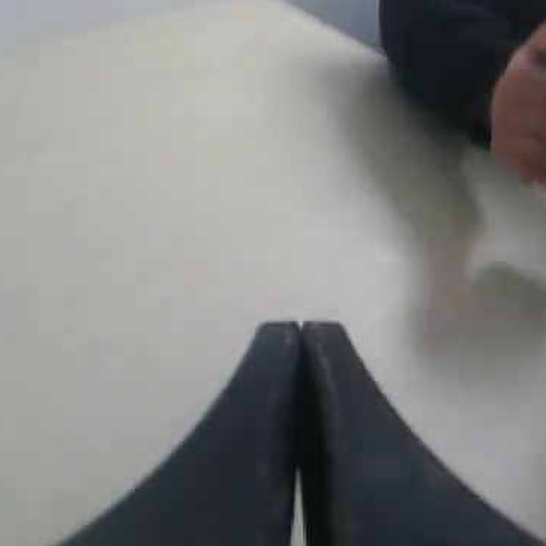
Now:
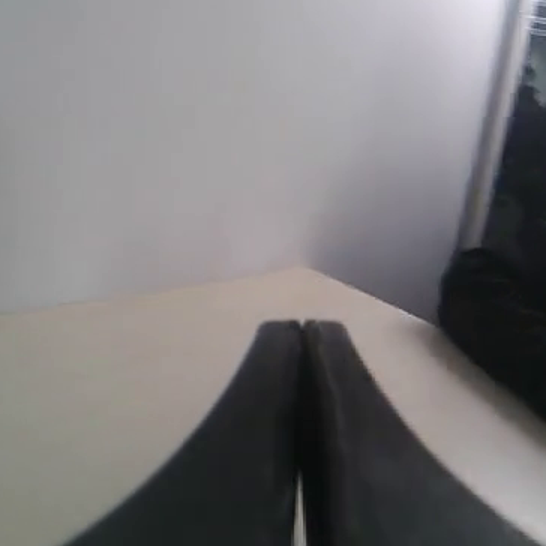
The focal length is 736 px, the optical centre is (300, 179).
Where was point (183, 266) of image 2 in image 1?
[103, 10]
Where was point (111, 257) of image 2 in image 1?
[5, 4]
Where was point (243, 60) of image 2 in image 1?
out of view
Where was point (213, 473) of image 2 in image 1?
on the gripper
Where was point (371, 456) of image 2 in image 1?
on the gripper
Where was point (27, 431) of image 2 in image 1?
out of view
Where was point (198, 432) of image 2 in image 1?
on the gripper
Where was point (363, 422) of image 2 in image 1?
on the gripper
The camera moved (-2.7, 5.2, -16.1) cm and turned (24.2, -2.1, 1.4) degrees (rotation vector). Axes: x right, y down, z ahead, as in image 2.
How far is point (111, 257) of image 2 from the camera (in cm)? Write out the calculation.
In image 1: (5, 4)
Lens distortion: small
With the camera's turn undone = (5, 4) rotated by (-24.2, 2.1, -1.4) degrees = (38, 327)
Shift in x = 38 − 111 = -73 px
Pixels from centre = 38 − 300 = -262 px
Depth = (focal length × move right − pixels from centre × move ahead) / shift = (736 × (-2.7) − (-262) × (-16.1)) / (-73) = (-1987.2 − 4218.2) / (-73) = -6205.4 / (-73) = 85.0 cm
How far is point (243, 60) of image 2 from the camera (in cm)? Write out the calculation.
In image 1: out of view, so can't triangulate
Depth ≈ 92.4 cm
